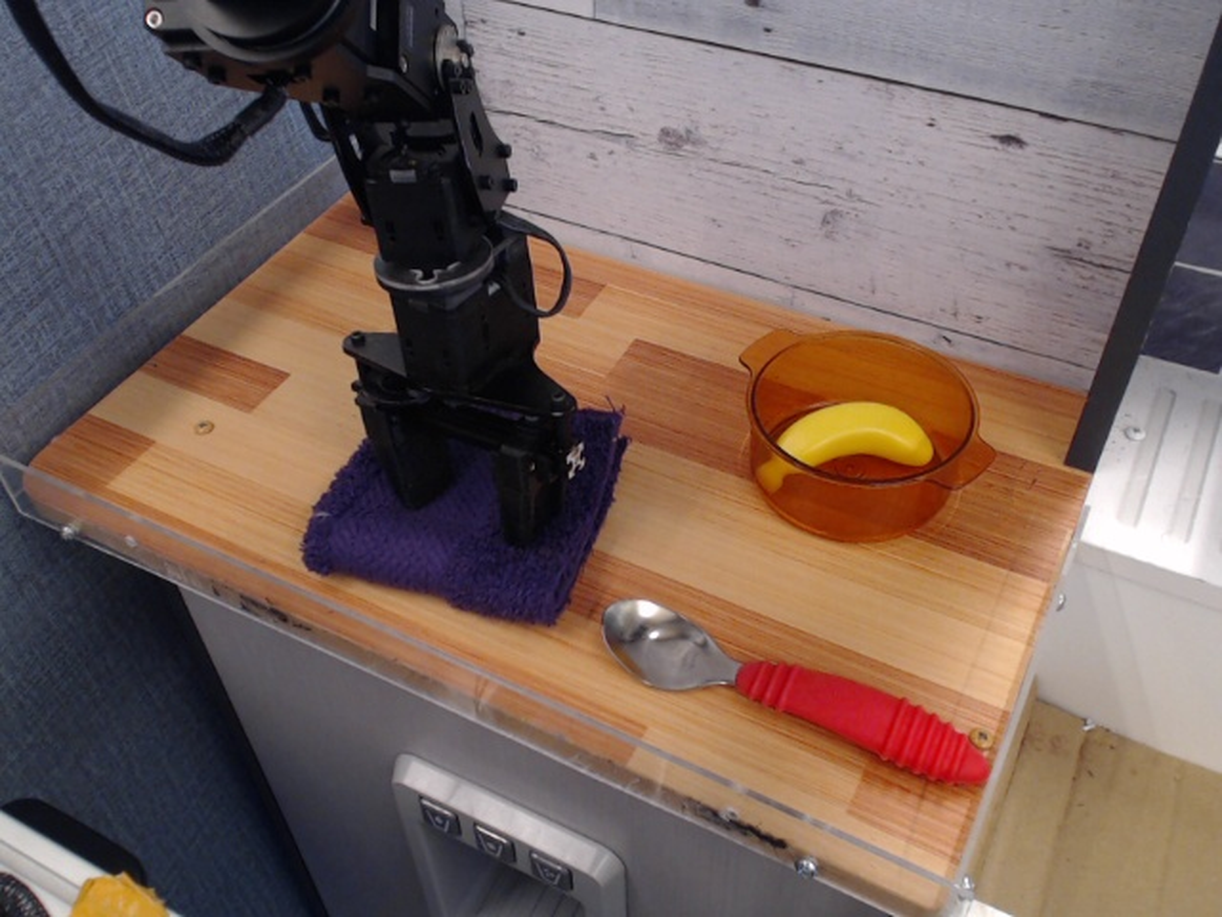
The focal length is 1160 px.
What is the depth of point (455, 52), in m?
0.343
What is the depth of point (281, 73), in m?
0.313
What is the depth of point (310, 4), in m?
0.264
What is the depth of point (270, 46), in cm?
27.1
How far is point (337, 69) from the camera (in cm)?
30.2
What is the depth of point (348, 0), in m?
0.269
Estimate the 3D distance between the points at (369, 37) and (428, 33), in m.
0.030
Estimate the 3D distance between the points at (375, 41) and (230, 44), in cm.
4.5
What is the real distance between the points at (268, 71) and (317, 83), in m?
0.014
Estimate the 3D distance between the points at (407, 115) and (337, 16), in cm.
7.2
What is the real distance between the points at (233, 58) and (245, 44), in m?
0.024
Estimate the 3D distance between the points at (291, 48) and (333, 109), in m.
0.075
